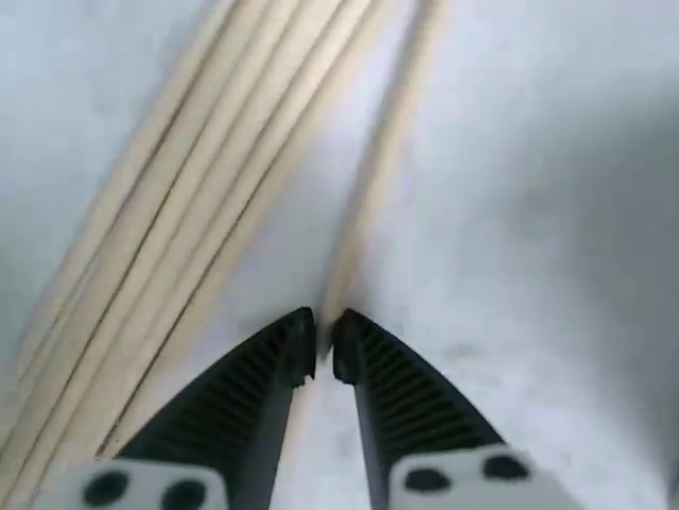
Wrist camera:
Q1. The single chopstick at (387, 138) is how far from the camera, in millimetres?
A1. 125 mm

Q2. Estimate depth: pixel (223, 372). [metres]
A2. 0.105 m

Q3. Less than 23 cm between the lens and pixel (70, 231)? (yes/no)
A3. yes

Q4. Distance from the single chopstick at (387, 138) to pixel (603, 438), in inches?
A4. 4.1 in

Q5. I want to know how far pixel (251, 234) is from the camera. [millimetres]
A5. 132 mm

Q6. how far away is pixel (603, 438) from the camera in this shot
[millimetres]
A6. 137 mm

